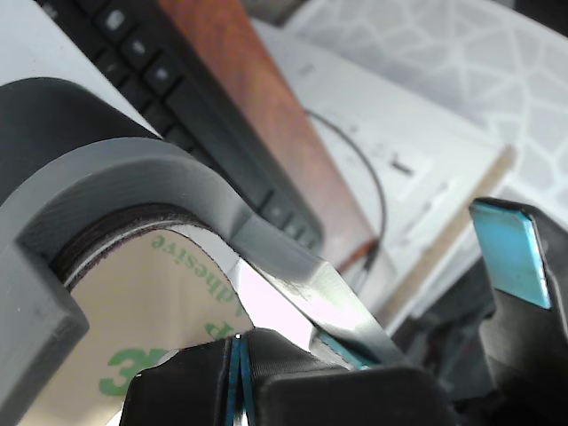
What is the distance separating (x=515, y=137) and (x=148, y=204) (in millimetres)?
2097

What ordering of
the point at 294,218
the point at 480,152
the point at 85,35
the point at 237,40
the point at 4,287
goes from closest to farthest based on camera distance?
the point at 4,287
the point at 85,35
the point at 237,40
the point at 294,218
the point at 480,152

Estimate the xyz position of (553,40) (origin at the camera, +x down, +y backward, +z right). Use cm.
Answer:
(-76.1, -216.2, 105.6)

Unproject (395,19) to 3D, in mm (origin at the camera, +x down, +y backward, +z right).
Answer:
(-798, -2209, 390)

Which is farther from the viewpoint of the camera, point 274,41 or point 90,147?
point 274,41

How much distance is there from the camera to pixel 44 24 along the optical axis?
0.13 metres

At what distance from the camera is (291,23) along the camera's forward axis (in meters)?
2.21

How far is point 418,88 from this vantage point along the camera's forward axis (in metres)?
2.08

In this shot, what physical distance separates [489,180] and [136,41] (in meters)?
1.55

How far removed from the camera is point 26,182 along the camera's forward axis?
0.315ft

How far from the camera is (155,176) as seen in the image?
4.18 inches

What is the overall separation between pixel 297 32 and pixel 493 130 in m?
0.81

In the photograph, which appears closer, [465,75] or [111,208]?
[111,208]

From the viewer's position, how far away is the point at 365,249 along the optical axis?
0.94 m

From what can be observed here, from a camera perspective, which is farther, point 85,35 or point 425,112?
point 425,112

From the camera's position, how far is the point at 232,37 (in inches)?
21.20

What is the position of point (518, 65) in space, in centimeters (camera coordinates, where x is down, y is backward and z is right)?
(-61.8, -211.2, 85.7)

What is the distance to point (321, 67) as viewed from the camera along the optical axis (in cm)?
207.1

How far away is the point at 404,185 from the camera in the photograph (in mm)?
1817

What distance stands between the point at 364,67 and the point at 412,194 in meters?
0.57

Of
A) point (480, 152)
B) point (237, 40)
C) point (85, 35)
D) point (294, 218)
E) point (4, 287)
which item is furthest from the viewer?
point (480, 152)

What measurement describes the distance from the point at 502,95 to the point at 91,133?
216.8 cm
